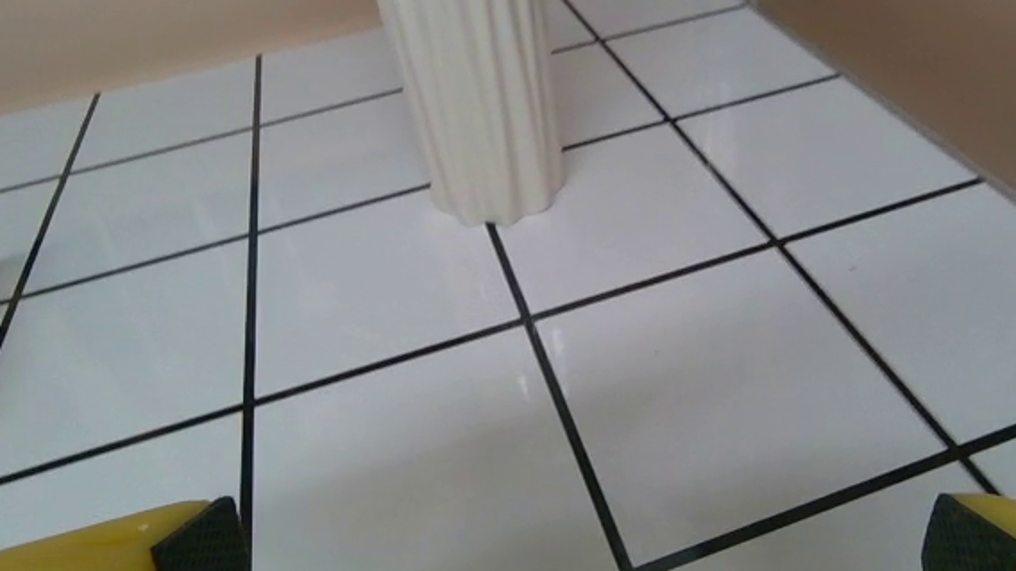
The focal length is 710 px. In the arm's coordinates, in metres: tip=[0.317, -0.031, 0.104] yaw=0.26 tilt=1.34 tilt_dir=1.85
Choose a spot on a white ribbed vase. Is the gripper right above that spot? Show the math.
White ribbed vase: at (464, 18)
Where the gripper would land: below the picture
Offset right in the picture ≈ -0.036 m
Offset up in the picture ≈ 0.185 m
Picture right, in the arm's axes = (cos(yaw), sin(yaw)) = (cos(0.26), sin(0.26)) = (0.966, 0.257)
Picture up, in the arm's axes = (-sin(yaw), cos(yaw)) = (-0.257, 0.966)
Move = offset right × picture right + offset up × picture up = -0.036 × (0.966, 0.257) + 0.185 × (-0.257, 0.966) = (-0.082, 0.169) m
New position = tip + move = (0.317, -0.031) + (-0.082, 0.169) = (0.235, 0.138) m
Distance to move = √((-0.082)² + 0.169²) = 0.188 m
Lined up (within 0.02 m)? 0.188 ≥ 0.02, so no
